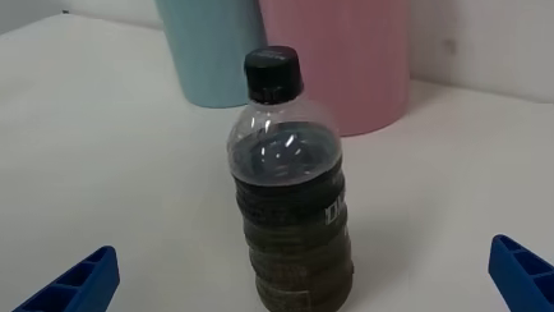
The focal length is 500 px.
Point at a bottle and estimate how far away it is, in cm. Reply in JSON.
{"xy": [286, 163], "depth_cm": 27.8}
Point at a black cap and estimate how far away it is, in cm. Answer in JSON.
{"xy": [275, 74], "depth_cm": 26.6}
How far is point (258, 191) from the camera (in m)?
0.283
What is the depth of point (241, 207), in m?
0.303
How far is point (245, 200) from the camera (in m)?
0.295
